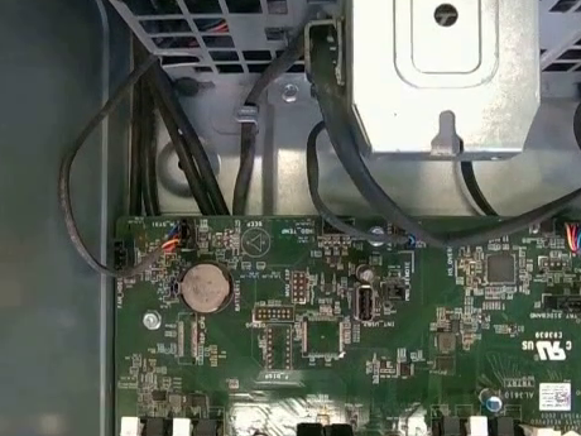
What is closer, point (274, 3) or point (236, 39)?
point (274, 3)

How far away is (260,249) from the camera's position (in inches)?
8.30

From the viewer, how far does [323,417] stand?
0.204m

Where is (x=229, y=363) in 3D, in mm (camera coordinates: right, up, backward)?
(-26, -61, -207)

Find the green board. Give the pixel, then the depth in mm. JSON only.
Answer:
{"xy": [413, 365], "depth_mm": 204}

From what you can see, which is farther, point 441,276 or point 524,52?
point 441,276

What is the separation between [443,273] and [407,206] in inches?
1.35

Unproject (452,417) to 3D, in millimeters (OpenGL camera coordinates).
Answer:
(64, -79, -191)

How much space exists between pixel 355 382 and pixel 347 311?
30 mm

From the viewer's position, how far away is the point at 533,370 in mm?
202

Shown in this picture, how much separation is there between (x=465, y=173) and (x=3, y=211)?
0.566 feet

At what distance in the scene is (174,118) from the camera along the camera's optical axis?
0.729ft

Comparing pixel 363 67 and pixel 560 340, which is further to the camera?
pixel 560 340

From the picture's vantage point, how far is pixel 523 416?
20.1cm

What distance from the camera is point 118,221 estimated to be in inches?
8.41

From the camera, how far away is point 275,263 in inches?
8.27

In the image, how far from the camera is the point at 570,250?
205mm

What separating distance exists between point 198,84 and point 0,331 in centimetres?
13.8
